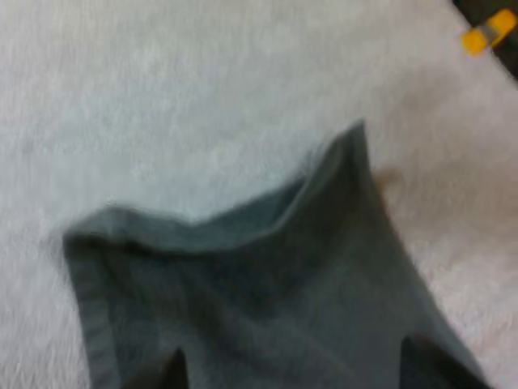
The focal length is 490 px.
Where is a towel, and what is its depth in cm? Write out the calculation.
Position in the image: (268, 276)
Edge pixels: (89, 366), (410, 261)
Apparent size = √((410 - 89)² + (366 - 261)²) = 338 px
True size ≈ 24.5 cm
Distance from the camera = focal length × true size / apparent size = 490 × 24.5 / 338 = 35.5 cm
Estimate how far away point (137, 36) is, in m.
0.365
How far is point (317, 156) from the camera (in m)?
0.395
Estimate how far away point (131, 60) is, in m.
0.357
